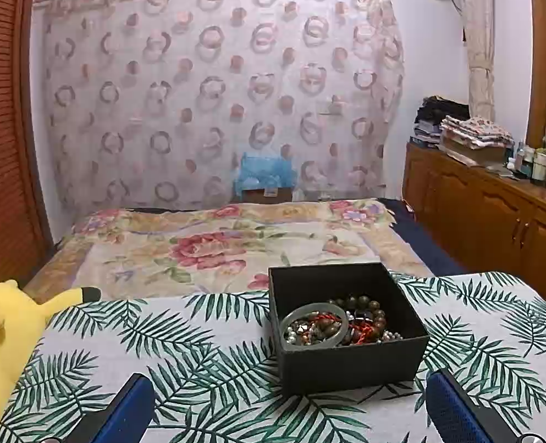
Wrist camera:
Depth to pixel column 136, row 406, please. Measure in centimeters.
9 centimetres.
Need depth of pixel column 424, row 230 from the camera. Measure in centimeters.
133 centimetres.
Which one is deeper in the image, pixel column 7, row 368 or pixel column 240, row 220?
Pixel column 240, row 220.
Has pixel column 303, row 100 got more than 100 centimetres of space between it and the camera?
Yes.
